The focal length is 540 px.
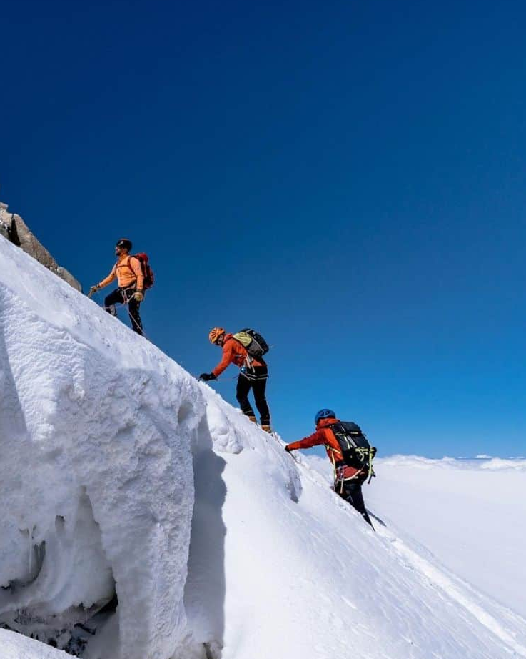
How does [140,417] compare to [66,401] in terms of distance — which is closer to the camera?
[66,401]

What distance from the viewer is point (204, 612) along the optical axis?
461cm

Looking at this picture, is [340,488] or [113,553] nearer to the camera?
[113,553]

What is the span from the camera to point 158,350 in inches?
199

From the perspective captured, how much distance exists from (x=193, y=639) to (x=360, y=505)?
20.9 feet

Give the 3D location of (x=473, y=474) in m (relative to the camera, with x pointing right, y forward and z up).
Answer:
(14.34, 36.90, -9.93)

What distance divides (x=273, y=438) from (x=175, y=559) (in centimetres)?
471

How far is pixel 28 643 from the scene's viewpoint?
2437 millimetres

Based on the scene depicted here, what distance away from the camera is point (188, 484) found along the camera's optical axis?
14.5 ft

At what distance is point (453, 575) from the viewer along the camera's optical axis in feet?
36.0

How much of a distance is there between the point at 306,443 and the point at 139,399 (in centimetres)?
639

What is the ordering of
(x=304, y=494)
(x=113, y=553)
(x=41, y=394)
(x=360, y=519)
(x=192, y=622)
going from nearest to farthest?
1. (x=41, y=394)
2. (x=113, y=553)
3. (x=192, y=622)
4. (x=304, y=494)
5. (x=360, y=519)

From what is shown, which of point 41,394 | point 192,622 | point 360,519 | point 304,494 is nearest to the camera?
point 41,394

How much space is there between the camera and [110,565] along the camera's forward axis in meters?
3.88

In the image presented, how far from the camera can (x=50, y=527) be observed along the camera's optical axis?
3.51m

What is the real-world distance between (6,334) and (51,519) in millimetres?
1292

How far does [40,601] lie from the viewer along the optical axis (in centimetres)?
358

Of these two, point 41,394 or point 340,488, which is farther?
point 340,488

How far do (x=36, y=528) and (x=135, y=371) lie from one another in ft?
4.27

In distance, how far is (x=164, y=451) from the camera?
162 inches

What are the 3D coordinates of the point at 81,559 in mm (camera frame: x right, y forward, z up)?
(-1326, 3757, -1681)

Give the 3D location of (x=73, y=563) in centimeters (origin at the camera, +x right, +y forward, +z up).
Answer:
(-137, 370, -169)

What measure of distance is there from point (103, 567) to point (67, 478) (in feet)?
3.03
